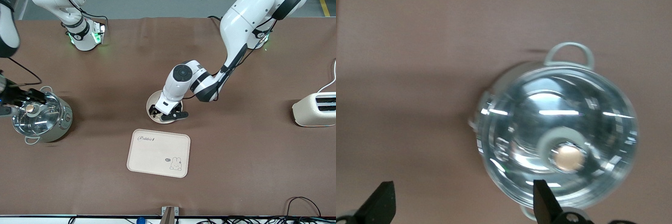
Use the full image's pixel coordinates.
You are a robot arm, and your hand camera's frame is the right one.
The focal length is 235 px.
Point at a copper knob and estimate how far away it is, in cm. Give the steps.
Position in the image: (568, 158)
Opposite edges: (554, 158), (583, 158)
Size in pixels = 583 - 554 = 29 px
Physical size ≈ 3.9 cm
Depth = focal length · physical size / size in pixels = 235 · 3.9 / 29 = 31.6 cm
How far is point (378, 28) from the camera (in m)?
0.47
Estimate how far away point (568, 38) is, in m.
0.46
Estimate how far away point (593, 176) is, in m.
0.40
